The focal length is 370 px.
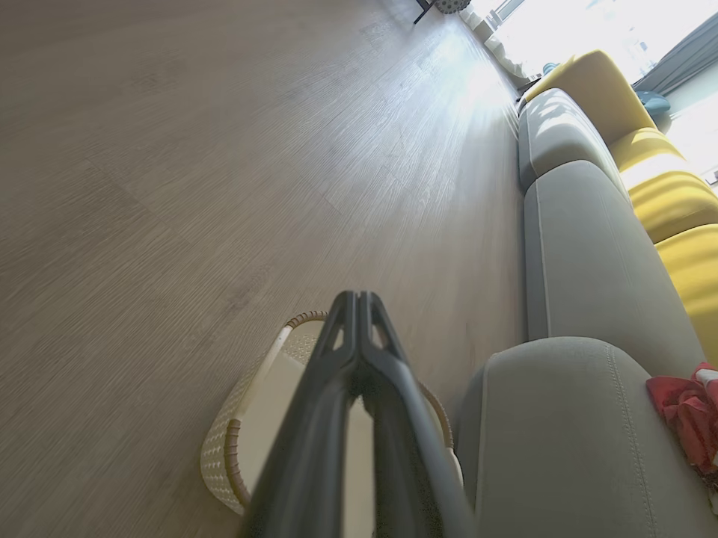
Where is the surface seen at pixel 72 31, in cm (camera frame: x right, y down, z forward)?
(-49.0, -40.5, 59.5)

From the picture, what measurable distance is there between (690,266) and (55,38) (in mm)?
2088

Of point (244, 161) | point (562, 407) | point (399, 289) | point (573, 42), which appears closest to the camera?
point (562, 407)

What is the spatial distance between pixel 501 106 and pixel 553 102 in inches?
15.70

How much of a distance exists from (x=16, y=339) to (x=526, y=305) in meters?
1.297

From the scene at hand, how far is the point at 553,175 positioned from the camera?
5.200ft

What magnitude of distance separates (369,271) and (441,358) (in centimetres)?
26.2

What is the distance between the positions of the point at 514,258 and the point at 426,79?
3.121 feet

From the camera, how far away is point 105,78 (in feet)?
1.966

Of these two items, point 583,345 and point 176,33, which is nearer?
point 583,345

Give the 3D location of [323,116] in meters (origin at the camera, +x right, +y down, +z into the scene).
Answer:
(-0.098, -0.413, 0.977)

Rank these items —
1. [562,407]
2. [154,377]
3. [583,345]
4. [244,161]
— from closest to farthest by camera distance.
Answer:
1. [154,377]
2. [562,407]
3. [583,345]
4. [244,161]

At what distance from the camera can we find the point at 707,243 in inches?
57.26

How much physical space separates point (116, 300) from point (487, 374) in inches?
24.83

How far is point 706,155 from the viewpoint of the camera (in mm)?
2219

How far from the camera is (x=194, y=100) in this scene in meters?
0.705

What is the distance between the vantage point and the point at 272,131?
81.2cm

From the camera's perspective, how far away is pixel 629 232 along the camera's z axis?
117.8 centimetres

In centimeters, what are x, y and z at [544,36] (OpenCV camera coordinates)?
(165.0, -208.5, 310.3)

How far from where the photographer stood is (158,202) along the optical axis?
0.564 meters

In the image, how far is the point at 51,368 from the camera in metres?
0.395

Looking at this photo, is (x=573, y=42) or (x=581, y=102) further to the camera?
(x=573, y=42)

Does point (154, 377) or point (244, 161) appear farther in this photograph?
point (244, 161)
